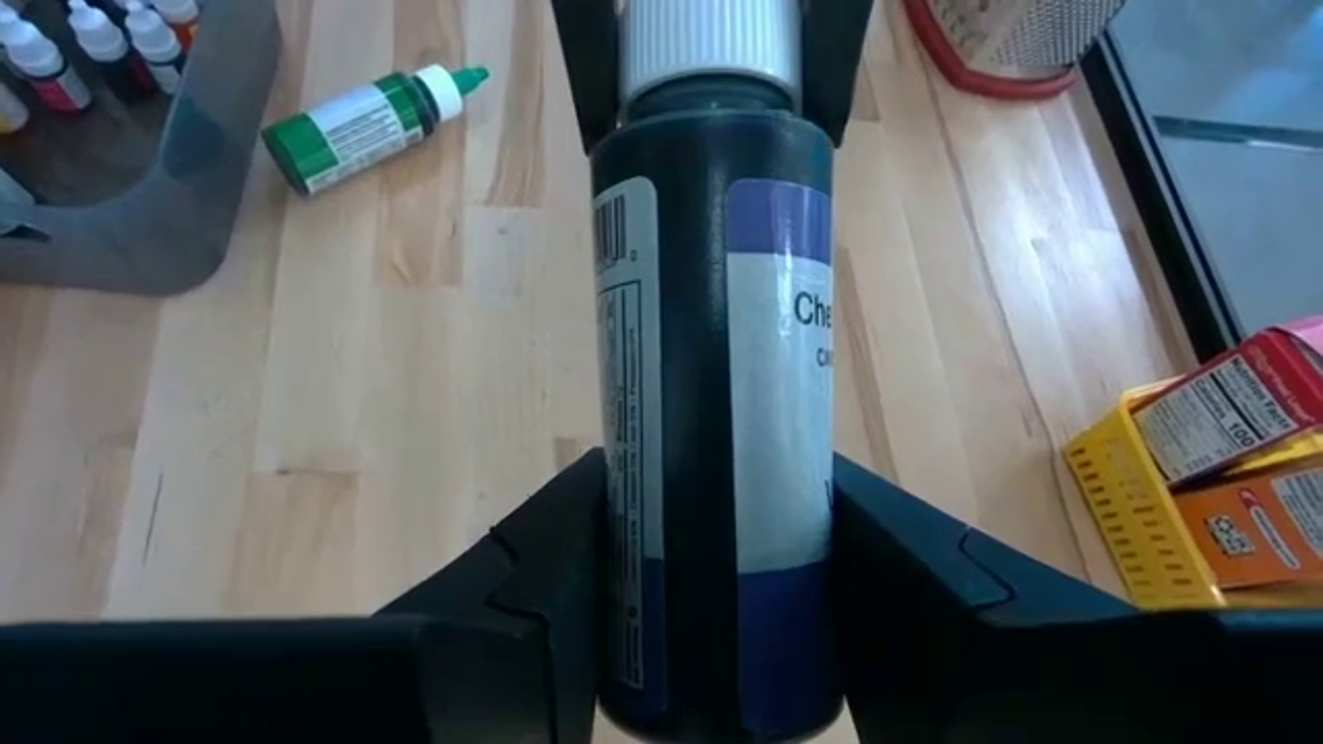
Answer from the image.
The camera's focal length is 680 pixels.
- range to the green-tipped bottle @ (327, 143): 32 cm
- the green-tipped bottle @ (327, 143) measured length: 12 cm
